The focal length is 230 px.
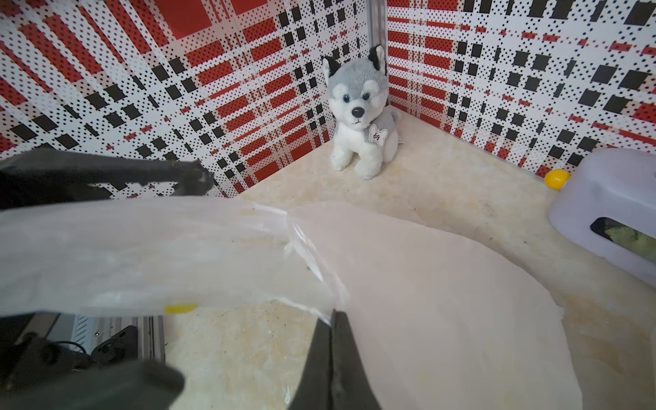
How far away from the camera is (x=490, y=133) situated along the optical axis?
1.689 feet

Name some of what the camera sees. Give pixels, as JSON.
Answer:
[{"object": "plastic bag", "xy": [426, 302]}]

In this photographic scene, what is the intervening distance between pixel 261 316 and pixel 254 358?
0.06 metres

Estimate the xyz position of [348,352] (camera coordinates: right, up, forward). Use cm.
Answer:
(0.6, -4.4, 7.1)

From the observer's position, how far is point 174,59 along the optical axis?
42.1 centimetres

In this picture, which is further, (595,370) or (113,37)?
(113,37)

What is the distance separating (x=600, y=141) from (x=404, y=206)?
12.51 inches

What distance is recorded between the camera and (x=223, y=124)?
529 mm

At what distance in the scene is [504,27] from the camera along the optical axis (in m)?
0.39

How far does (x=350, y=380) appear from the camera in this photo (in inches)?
2.44

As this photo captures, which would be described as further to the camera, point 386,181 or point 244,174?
point 244,174

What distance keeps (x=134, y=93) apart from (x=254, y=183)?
0.31 meters

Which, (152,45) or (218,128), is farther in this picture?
(218,128)

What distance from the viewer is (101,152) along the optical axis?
0.43m

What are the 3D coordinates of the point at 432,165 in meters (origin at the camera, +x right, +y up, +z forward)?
(0.229, 0.077, 0.517)

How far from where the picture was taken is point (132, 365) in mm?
65

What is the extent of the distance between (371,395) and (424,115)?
2.262ft

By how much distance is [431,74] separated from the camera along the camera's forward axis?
0.55 m
